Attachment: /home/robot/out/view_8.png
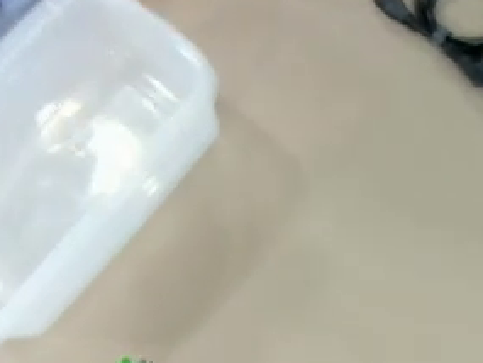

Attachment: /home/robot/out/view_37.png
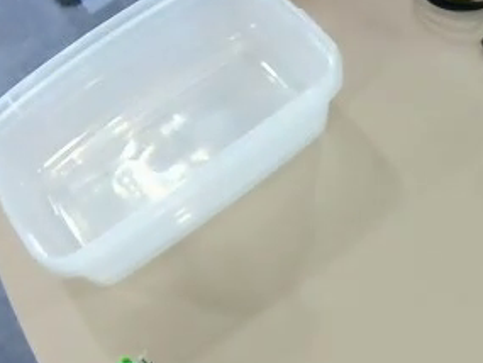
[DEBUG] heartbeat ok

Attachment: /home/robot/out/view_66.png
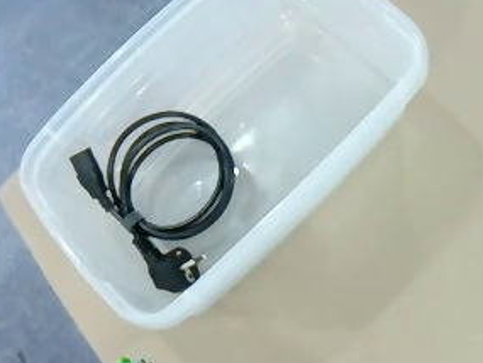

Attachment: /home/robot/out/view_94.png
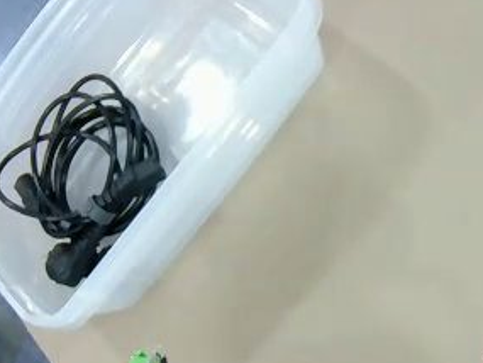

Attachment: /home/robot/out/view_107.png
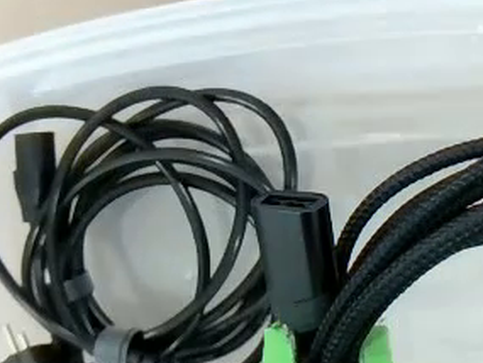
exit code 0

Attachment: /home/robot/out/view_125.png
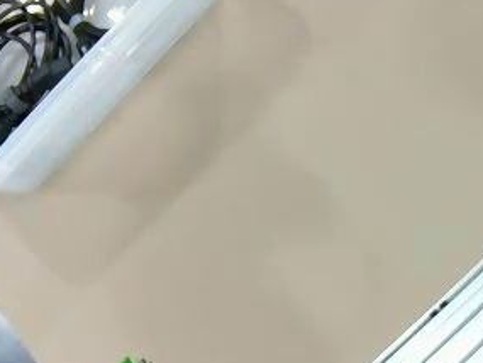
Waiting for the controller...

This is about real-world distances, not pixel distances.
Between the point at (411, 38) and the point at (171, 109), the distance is 9.2 in.
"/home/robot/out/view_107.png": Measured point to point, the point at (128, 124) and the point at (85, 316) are 3.8 in apart.
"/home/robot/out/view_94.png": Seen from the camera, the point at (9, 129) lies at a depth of 21.4 in.
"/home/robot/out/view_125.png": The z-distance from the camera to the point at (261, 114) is 22.1 in.
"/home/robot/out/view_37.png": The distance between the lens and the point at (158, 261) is 24.1 in.
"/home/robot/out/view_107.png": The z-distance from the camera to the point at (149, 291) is 12.6 in.
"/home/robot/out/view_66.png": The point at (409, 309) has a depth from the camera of 20.5 in.
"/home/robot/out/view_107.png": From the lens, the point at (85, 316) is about 11.5 in away.
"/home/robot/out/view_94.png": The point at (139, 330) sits 21.1 in from the camera.
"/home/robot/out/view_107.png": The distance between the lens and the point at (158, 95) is 10.4 in.
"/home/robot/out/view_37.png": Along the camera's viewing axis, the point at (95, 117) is 26.4 in out.
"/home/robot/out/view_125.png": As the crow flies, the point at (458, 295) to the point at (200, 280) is 11.2 in.
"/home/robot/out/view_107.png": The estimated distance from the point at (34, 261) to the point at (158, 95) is 4.0 in.
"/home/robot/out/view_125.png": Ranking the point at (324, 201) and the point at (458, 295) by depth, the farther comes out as the point at (458, 295).
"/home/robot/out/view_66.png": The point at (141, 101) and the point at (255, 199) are 5.7 in apart.
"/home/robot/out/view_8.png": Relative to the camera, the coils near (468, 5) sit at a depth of 24.0 in.
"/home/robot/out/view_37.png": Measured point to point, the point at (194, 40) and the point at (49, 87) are 6.7 in apart.
